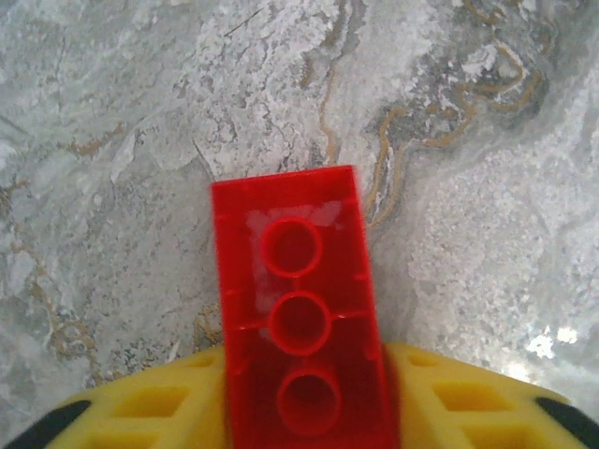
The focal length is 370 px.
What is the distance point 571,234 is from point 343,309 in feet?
0.217

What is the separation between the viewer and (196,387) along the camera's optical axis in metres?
0.068

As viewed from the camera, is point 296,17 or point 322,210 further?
point 296,17

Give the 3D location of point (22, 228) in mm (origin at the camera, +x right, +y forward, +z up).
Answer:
(-80, 104, -1)

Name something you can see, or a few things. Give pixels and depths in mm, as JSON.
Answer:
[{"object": "red lego", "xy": [295, 299], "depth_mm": 84}]

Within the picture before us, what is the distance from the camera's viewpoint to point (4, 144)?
107 mm

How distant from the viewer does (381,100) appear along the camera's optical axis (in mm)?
104

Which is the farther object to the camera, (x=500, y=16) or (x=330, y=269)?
(x=500, y=16)

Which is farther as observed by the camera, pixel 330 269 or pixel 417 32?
pixel 417 32

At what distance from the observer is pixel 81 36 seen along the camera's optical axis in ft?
0.363

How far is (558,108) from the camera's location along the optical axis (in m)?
0.101

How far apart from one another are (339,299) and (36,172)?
9.5 centimetres

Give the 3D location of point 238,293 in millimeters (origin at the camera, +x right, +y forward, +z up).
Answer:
(-15, 83, -15)

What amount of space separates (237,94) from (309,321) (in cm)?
6.7

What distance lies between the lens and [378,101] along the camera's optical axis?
104 millimetres

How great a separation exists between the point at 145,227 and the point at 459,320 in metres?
0.088

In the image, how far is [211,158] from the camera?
0.104 meters

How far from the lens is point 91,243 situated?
4.03 inches
